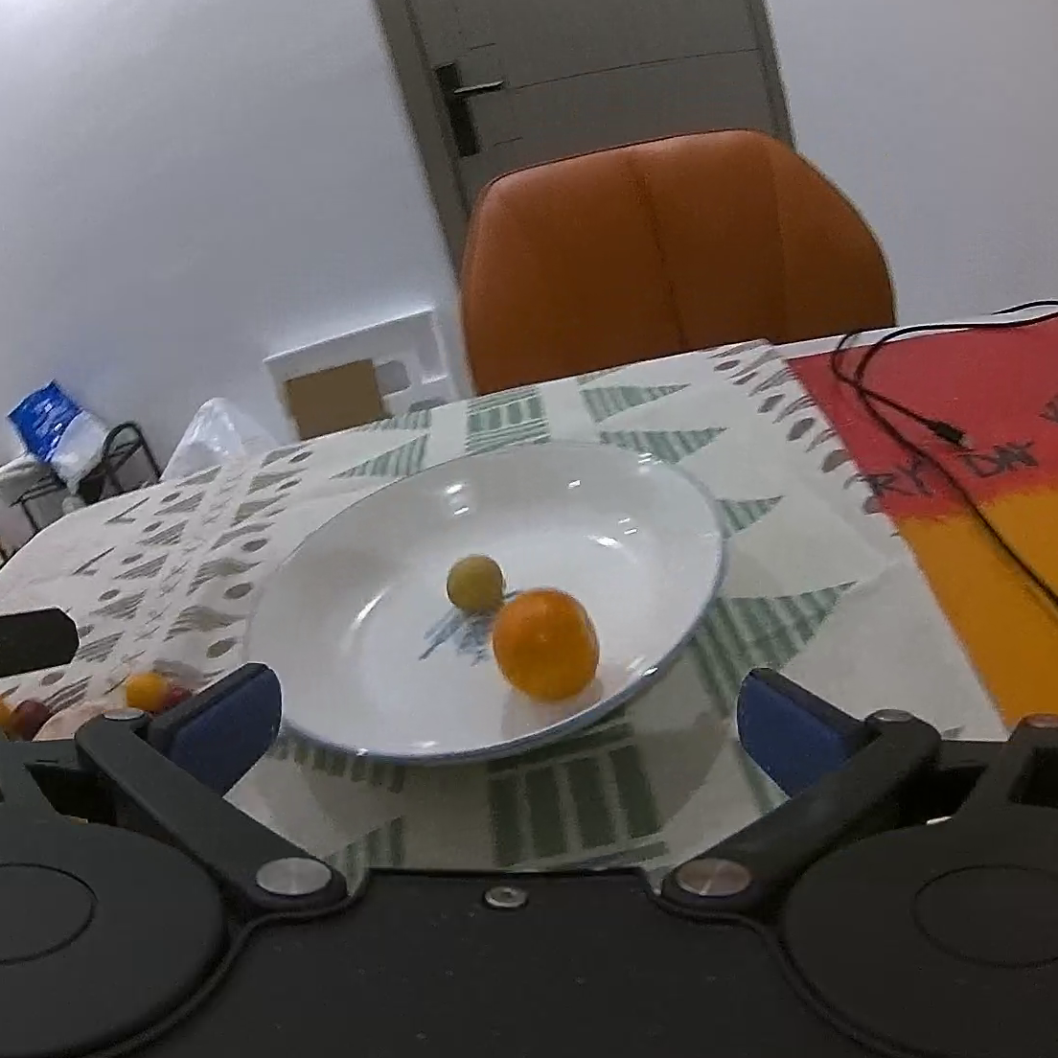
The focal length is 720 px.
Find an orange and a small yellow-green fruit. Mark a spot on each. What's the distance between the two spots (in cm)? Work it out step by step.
Orange: pixel (545, 643), depth ~ 24.7 cm
Small yellow-green fruit: pixel (475, 583), depth ~ 31.2 cm
Offset across the image ~ 3.0 cm
Depth offset = 31.2 - 24.7 = 6.5 cm
Straight-line distance = sqrt(offset across the image**2 + depth offset**2) = sqrt(3.0**2 + 6.5**2) = 7.2 cm
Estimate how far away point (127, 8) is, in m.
1.320
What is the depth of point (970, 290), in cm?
96.1
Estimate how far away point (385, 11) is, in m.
1.370
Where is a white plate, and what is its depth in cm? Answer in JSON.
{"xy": [333, 626], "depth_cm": 32.7}
